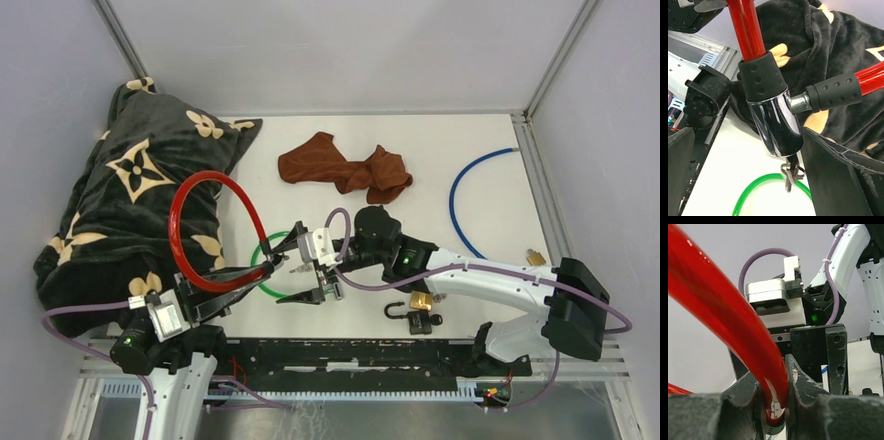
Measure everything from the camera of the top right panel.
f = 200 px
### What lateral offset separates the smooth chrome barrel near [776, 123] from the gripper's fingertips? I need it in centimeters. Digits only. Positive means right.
+1.7

